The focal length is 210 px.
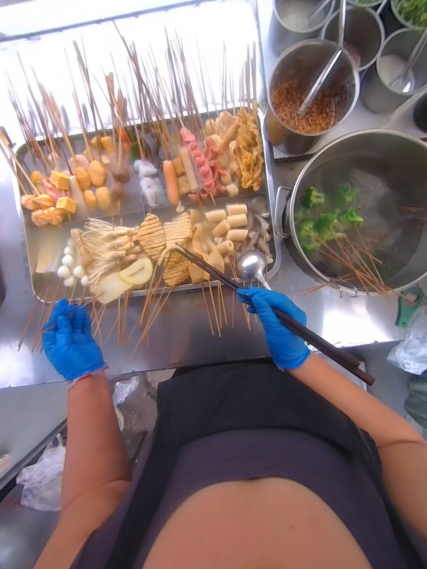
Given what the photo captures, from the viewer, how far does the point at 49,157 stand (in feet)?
1.60

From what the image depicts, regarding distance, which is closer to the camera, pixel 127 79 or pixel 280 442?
pixel 280 442

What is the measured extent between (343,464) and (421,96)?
666mm

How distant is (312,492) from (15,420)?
1164 mm

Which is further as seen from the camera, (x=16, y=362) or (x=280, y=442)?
(x=16, y=362)

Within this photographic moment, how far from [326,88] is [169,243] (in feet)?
1.46

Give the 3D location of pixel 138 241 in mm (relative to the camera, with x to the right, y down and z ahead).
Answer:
(-169, -97, 482)

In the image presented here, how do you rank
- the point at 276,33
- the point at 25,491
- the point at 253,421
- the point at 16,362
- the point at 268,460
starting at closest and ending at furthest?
the point at 268,460, the point at 253,421, the point at 276,33, the point at 16,362, the point at 25,491

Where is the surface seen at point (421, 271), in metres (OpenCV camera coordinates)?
(0.404, -0.024, 0.411)

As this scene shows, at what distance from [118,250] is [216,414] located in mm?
387

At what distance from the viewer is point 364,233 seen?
0.47 m

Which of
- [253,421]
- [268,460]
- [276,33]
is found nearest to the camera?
[268,460]

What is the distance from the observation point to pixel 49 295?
0.50m

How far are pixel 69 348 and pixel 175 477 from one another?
25.9 centimetres

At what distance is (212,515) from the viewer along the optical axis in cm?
17.6

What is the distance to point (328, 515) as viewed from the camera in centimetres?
16.8

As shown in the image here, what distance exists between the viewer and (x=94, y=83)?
433 mm

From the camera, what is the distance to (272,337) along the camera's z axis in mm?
309

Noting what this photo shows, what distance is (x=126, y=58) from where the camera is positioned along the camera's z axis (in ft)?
1.42

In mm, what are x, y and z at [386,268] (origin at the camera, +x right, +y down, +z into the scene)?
(370, -35, 455)

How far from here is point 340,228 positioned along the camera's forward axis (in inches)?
18.62

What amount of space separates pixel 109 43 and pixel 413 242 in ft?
2.46
